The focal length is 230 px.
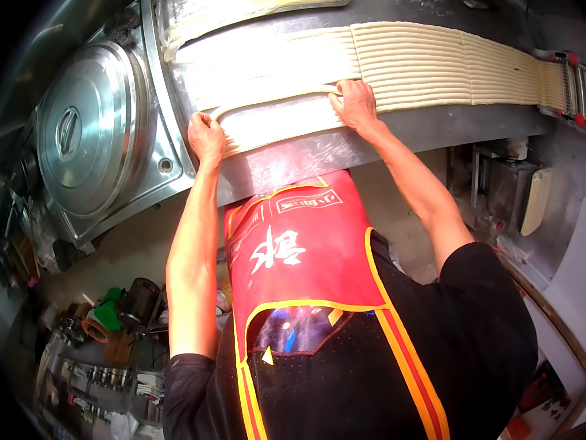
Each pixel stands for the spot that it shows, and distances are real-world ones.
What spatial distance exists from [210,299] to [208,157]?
0.897ft

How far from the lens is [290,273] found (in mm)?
228

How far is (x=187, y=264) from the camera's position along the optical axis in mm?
319

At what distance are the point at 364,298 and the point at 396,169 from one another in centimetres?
30.2

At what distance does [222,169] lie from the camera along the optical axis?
569mm

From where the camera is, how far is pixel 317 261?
254 millimetres

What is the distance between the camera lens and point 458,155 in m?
1.402

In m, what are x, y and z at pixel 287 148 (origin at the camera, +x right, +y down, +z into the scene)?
(-0.017, -0.183, 0.555)

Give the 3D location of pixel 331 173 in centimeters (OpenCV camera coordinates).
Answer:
(10.1, -12.3, 58.3)

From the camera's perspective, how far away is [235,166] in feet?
1.875

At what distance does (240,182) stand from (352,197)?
305 millimetres

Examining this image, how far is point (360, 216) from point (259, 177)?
0.308 m

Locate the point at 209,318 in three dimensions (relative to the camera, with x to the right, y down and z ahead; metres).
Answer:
(-0.124, 0.140, 0.288)

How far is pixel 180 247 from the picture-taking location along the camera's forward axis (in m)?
0.333

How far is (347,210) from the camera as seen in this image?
1.292 ft

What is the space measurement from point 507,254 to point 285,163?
72.14 inches

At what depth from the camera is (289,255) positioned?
0.262 meters

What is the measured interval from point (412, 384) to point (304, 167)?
1.752 feet
